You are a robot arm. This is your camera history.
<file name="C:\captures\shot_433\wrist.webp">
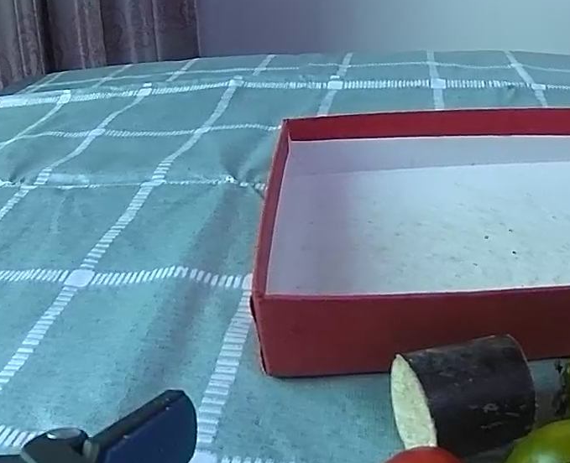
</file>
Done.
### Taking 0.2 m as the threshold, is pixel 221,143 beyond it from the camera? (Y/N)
Y.

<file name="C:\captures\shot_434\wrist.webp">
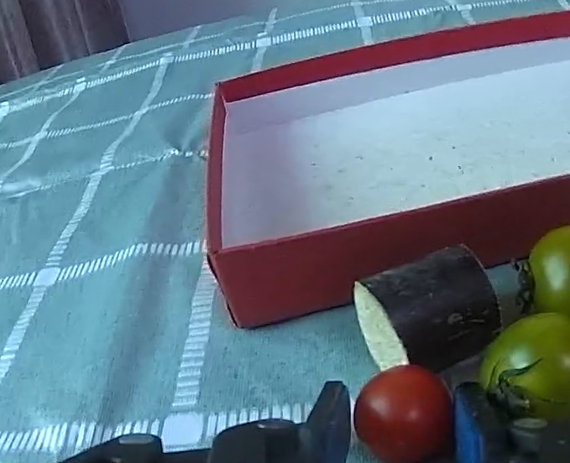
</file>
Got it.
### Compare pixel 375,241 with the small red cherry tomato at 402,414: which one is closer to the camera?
The small red cherry tomato at 402,414.

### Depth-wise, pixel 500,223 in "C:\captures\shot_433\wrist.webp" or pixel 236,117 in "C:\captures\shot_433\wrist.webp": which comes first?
Pixel 500,223 in "C:\captures\shot_433\wrist.webp".

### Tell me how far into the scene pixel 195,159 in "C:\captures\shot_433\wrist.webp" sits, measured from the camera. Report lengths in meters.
0.411 m.

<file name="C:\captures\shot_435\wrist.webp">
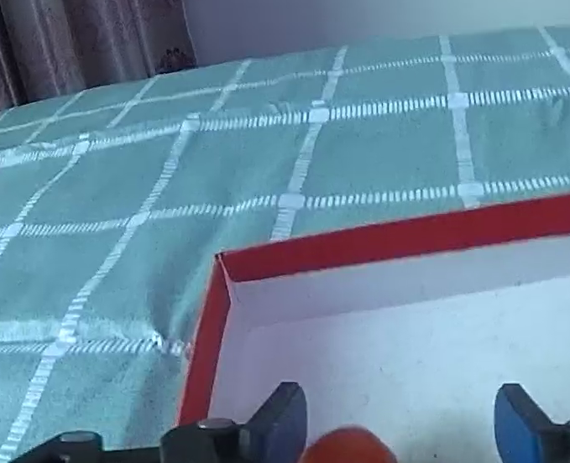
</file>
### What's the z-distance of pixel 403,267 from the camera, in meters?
0.233 m.

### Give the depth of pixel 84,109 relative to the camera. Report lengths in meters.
0.563 m.

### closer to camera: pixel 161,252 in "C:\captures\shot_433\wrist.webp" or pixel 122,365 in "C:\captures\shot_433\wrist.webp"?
Pixel 122,365 in "C:\captures\shot_433\wrist.webp".

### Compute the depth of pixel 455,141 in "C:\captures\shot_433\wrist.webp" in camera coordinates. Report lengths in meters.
0.364 m.

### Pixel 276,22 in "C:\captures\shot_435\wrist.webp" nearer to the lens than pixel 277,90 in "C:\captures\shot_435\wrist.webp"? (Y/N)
N.

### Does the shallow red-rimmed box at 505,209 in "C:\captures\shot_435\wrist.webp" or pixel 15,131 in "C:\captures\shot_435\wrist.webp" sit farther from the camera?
Pixel 15,131 in "C:\captures\shot_435\wrist.webp".

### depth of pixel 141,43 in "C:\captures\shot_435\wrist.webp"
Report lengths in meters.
1.226 m.

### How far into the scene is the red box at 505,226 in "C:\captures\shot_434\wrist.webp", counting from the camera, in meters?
0.209 m.

